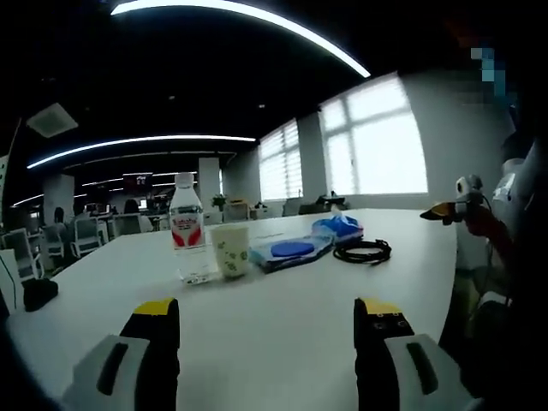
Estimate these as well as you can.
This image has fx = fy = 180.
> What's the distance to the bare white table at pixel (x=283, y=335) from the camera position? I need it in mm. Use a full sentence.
The bare white table at pixel (x=283, y=335) sits 151mm from the camera.
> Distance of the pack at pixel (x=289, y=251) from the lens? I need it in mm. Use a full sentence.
The camera's distance to the pack at pixel (x=289, y=251) comes out to 386mm.
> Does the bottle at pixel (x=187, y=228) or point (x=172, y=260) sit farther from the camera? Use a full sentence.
Comparing how far the bottle at pixel (x=187, y=228) and point (x=172, y=260) are from the camera, the farther is point (x=172, y=260).
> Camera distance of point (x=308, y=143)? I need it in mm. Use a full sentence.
The scene depth at point (x=308, y=143) is 3368mm.
